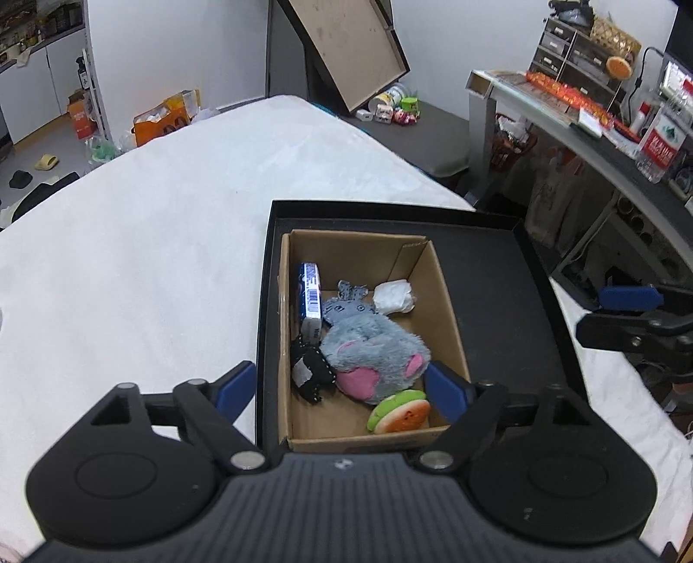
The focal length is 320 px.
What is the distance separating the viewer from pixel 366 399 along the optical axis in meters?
0.295

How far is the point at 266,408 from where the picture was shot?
31.2 cm

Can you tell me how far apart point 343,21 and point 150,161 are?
635mm

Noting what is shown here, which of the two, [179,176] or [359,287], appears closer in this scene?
[359,287]

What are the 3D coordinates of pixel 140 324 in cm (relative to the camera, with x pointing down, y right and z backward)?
(4.4, -25.1, -34.6)

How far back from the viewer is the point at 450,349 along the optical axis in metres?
0.288

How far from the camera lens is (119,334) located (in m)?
0.333

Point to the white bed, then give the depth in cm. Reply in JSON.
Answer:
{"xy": [151, 242], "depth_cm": 42.4}

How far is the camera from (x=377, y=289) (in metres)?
0.379

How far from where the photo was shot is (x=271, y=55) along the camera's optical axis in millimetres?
1381

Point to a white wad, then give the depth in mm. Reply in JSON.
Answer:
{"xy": [393, 297], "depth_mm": 365}

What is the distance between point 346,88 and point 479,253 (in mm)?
571

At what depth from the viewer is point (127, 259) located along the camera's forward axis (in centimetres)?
40.0

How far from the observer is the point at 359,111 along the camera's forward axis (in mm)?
775

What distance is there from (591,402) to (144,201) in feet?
2.594

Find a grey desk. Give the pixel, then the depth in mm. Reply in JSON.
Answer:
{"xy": [584, 129], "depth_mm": 349}

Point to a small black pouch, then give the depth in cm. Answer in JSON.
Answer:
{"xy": [312, 374], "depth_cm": 29.3}

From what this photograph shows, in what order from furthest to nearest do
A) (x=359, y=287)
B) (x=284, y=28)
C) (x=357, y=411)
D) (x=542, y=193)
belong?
1. (x=284, y=28)
2. (x=542, y=193)
3. (x=359, y=287)
4. (x=357, y=411)

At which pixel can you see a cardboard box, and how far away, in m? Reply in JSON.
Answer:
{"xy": [445, 305], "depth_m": 0.305}

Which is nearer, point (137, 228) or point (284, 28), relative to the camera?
point (137, 228)

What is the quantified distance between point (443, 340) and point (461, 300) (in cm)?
14.2

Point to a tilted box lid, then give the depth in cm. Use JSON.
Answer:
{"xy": [351, 47], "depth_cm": 71.3}

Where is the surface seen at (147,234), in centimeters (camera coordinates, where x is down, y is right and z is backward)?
(-8.5, -30.2, -43.2)
